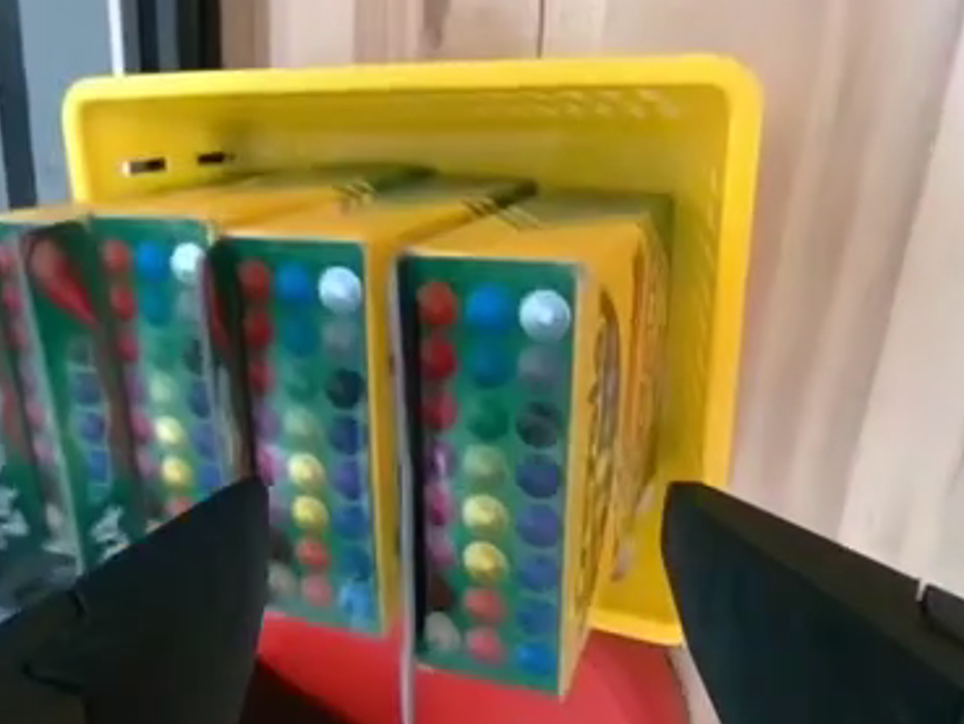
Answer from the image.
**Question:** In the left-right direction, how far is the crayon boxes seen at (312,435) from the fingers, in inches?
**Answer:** left 1

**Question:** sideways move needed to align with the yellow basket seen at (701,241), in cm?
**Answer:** right 4

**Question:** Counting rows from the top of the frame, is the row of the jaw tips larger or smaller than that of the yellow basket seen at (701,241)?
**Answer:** larger

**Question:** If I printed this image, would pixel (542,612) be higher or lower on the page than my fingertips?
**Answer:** lower

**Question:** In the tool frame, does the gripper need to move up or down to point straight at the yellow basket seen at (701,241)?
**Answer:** up

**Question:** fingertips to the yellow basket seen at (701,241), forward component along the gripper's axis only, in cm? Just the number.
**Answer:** 5

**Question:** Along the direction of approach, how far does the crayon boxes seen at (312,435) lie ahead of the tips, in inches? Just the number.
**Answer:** 1

